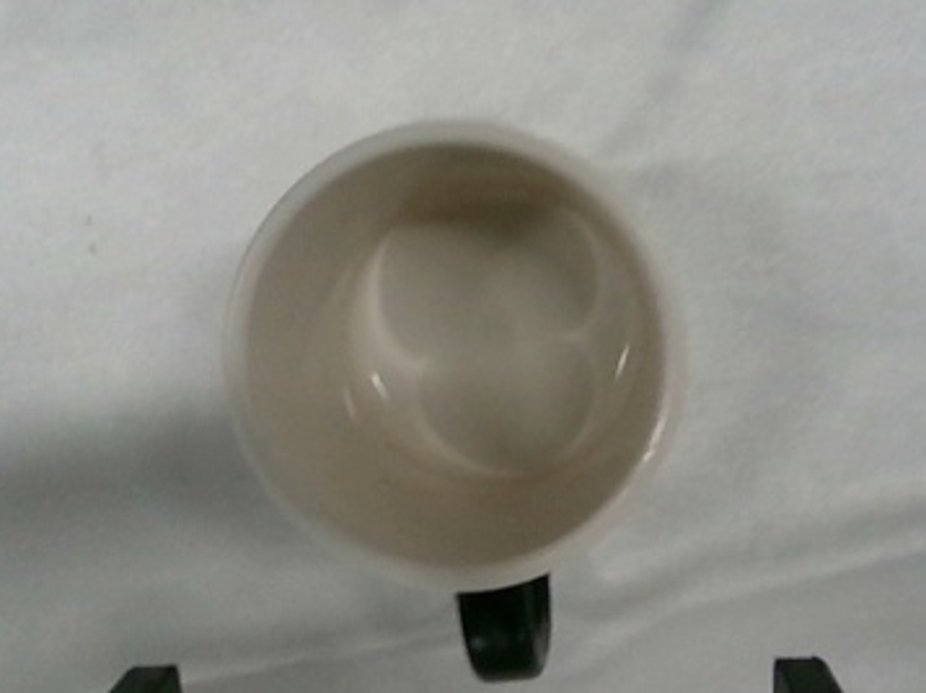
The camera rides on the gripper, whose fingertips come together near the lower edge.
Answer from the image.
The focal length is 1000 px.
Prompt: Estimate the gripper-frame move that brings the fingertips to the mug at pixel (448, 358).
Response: Left: 1.6 cm; up: 3.4 cm; forward: 11.7 cm

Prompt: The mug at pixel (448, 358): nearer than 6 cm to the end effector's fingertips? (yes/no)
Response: No

